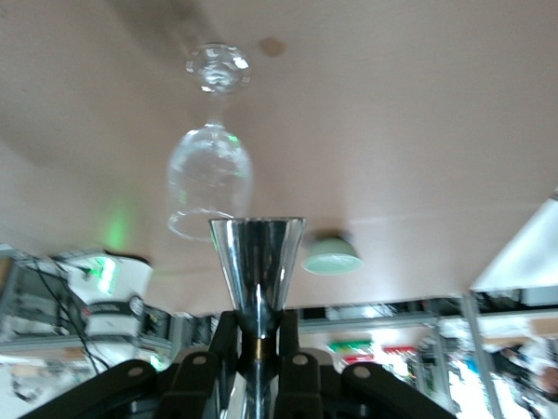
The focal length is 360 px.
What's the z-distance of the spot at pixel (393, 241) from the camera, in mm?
877 millimetres

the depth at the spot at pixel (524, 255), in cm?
101.1 centimetres

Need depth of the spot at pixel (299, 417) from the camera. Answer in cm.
8.5 centimetres

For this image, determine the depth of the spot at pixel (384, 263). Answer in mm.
1020 millimetres

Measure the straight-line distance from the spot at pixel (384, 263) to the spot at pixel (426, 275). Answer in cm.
20.8 centimetres

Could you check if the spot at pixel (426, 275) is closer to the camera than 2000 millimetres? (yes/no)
yes

